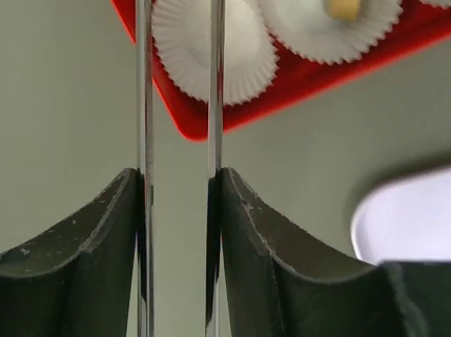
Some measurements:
Seen from the wrist camera, is moving the red box at x=425, y=25 toward the paper cup at x=182, y=15 a move to the right or to the left? left
Hey, if I nudge the gripper 200 millimetres forward, are the fingertips going to end up past the red box at x=425, y=25? Return a boolean. True
